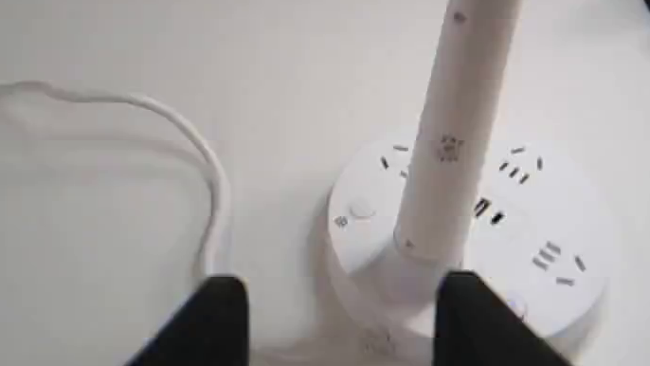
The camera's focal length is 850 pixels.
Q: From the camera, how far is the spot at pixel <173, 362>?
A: 91 mm
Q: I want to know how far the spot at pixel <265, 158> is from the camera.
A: 500 mm
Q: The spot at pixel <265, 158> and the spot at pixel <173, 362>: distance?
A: 410 mm
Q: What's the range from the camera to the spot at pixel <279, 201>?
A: 480 mm
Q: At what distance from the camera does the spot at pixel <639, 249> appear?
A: 459 mm
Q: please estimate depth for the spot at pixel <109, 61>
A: 550 mm
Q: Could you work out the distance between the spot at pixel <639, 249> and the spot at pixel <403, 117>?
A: 154 mm
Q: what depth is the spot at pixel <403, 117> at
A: 521 mm
